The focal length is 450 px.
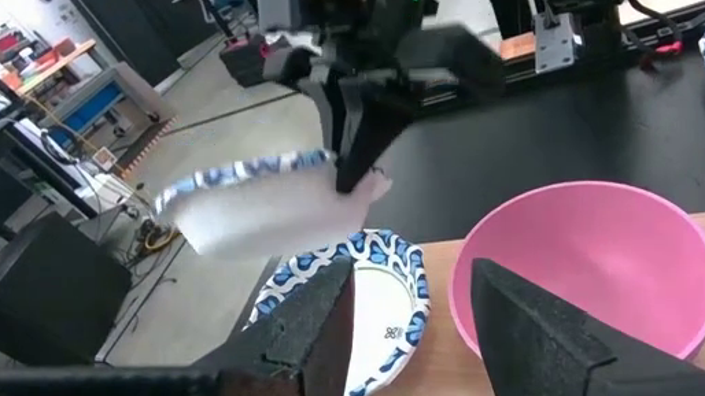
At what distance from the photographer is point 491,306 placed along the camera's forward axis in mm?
88

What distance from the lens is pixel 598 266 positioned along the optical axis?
0.310 meters

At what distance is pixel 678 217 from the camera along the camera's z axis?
251 millimetres

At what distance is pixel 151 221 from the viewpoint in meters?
3.122

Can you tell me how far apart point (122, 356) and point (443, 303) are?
7.672ft

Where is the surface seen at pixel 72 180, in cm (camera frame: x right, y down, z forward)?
(-203.7, -13.0, 330.3)

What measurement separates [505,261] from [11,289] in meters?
2.496

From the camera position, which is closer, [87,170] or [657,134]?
[657,134]

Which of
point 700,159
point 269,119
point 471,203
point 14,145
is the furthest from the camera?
point 269,119

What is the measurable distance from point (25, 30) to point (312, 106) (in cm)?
352.1

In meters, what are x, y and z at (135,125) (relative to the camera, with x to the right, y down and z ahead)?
(-2.367, -0.794, 4.939)

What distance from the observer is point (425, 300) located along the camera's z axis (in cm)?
33.1

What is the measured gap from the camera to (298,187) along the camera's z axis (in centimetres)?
28.8

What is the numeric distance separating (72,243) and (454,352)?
2.707 m

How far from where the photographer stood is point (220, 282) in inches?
91.42

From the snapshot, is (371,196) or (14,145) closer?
(371,196)

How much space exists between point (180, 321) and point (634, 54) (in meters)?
2.225

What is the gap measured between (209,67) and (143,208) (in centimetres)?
291.4

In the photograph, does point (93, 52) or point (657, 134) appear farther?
point (93, 52)

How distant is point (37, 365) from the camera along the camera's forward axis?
2296 mm

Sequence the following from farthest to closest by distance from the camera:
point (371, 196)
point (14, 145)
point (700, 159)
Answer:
point (14, 145)
point (700, 159)
point (371, 196)

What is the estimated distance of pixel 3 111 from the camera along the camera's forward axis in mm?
2890

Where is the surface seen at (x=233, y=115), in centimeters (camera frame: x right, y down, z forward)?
(-108.7, -75.8, 414.3)
